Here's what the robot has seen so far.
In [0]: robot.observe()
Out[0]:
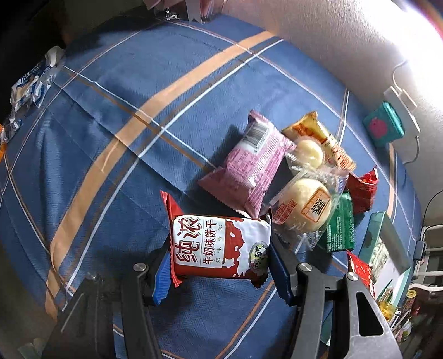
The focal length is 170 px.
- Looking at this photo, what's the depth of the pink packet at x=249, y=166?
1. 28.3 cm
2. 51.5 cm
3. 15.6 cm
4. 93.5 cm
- 3
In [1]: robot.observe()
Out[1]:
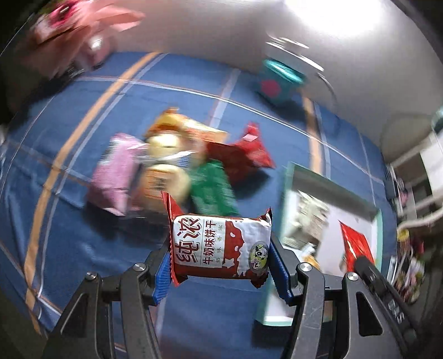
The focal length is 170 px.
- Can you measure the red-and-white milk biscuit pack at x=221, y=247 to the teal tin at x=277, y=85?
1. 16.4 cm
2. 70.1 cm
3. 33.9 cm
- 3
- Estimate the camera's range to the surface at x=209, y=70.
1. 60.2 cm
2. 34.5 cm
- 2
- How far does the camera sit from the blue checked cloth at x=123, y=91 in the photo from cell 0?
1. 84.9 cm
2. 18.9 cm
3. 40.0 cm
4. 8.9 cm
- 2
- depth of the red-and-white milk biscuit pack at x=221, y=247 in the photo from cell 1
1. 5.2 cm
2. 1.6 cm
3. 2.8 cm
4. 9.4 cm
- 4
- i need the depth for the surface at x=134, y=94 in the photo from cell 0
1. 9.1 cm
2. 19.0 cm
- 2
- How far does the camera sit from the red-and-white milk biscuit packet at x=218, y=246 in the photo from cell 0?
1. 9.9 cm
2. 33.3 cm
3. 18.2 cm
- 1
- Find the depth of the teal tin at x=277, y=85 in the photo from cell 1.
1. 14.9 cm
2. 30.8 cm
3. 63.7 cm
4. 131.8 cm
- 2
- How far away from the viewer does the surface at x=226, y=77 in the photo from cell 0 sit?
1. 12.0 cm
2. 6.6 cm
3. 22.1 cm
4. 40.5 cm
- 3
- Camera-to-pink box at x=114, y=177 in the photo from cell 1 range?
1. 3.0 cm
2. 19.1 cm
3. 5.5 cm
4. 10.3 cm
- 2
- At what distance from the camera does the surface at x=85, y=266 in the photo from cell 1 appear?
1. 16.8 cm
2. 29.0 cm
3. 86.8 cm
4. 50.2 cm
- 1
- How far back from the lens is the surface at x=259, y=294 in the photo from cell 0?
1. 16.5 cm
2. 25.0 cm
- 1
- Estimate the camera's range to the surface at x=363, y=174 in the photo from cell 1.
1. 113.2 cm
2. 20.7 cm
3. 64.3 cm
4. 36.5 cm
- 4
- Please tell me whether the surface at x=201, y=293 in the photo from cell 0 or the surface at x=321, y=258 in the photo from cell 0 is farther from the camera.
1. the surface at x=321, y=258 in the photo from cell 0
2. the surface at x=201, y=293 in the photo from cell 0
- 1
